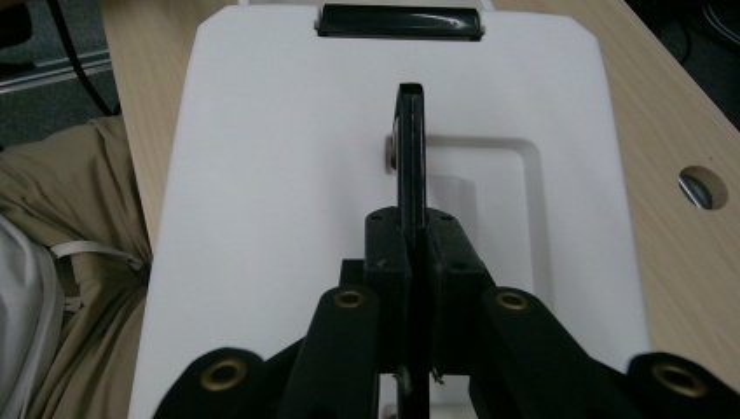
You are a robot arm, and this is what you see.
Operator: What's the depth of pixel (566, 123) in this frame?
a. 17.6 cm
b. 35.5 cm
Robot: a
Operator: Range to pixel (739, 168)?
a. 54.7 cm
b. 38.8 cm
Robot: b
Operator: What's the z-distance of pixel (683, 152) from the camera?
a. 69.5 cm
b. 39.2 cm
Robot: b
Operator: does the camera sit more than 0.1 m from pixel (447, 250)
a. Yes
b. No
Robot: b
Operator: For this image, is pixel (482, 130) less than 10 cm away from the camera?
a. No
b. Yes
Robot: a
